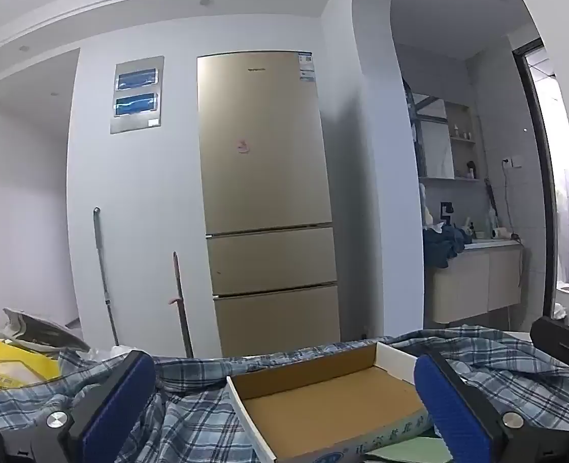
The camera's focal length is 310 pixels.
Q1. Tell me the distance from the camera to the point at [69, 94]. Tell me briefly.
A1. Maybe 7.1 ft.

Q2. From this vantage point, how far off is the point at [151, 227]? Answer in a sentence.
A2. I'd estimate 5.4 ft.

Q3. The point at [183, 48] is how far from the camera? Answer in a sentence.
A3. It's about 5.5 ft away.

Q4. How far does the point at [486, 314] lie from the point of view of this shot? Tell me briefly.
A4. 6.6 ft from the camera.

